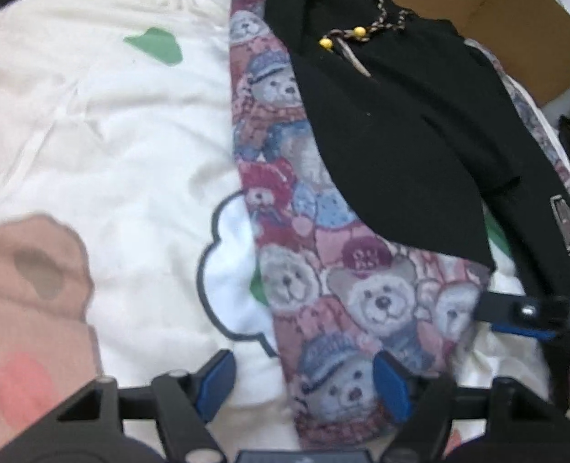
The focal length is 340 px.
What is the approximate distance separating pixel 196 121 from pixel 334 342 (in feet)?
0.514

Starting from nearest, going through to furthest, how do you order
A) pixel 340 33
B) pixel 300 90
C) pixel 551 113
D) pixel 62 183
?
pixel 62 183 < pixel 300 90 < pixel 340 33 < pixel 551 113

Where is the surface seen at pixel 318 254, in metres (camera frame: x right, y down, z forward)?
(0.017, 0.012, 0.178)

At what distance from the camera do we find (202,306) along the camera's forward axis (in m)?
0.161

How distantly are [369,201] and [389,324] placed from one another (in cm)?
7.2

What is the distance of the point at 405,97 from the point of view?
0.848 ft

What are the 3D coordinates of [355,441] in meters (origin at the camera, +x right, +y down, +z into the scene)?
(0.034, 0.101, 0.139)

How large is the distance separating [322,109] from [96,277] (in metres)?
0.163

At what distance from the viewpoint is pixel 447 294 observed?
167 millimetres

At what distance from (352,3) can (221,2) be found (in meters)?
0.152

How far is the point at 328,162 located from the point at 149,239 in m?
0.110

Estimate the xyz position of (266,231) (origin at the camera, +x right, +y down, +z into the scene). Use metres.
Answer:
(-0.010, 0.000, 0.180)

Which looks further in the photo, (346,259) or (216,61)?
(216,61)

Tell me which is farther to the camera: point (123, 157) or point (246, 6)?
point (246, 6)

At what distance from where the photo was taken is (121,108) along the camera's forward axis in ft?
0.634

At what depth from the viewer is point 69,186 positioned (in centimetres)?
16.4

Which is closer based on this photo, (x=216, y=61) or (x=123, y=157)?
(x=123, y=157)

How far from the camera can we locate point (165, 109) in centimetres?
20.3

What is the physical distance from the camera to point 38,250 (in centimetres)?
14.3

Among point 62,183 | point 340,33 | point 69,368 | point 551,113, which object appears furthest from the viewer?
point 551,113

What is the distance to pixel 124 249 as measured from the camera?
0.161 meters

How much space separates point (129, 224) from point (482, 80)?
0.441 meters

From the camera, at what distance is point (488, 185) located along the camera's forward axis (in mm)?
246
